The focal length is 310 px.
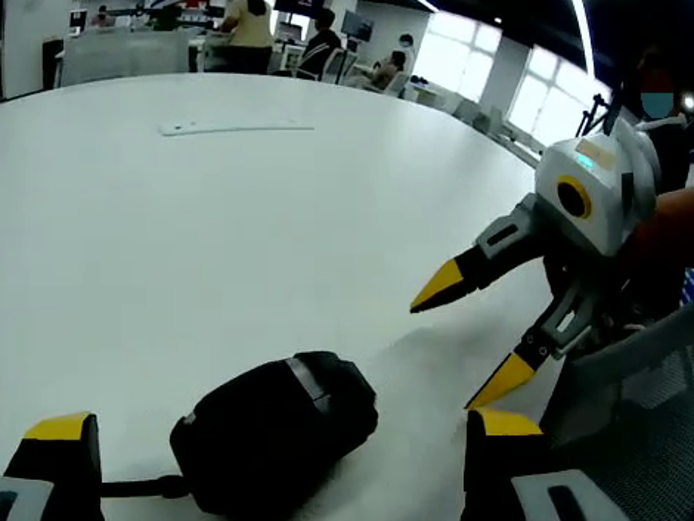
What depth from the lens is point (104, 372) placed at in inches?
5.39

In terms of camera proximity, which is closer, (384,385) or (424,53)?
(384,385)

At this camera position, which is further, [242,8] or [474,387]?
[242,8]

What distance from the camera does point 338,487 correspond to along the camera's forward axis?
14.2 centimetres

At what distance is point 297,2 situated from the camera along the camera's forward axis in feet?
12.851

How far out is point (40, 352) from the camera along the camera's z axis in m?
0.121

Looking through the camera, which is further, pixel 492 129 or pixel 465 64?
pixel 465 64

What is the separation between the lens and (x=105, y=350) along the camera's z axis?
0.147m

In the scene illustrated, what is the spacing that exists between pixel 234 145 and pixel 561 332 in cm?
45.1

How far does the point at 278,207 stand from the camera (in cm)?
32.4

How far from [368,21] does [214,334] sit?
6838 millimetres

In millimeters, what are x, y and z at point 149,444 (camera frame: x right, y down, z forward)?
(-101, 100, 121)

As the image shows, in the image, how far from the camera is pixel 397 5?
16.316ft

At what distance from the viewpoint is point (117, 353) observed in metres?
0.150

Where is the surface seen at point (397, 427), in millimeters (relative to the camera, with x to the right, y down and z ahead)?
(37, 108, 183)

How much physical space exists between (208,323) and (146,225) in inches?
4.95

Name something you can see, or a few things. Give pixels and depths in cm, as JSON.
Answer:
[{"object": "tape measure", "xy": [278, 437], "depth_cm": 7.9}]

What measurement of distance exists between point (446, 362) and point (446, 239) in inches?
7.52
